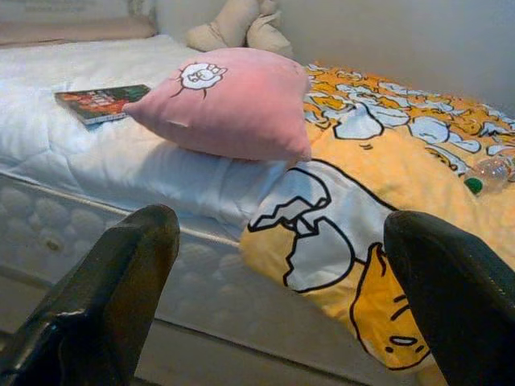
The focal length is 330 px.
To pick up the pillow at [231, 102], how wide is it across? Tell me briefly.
roughly 25.5 centimetres
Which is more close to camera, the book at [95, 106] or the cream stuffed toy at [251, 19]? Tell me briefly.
It's the book.
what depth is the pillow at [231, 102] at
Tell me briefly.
44.1 centimetres or so.
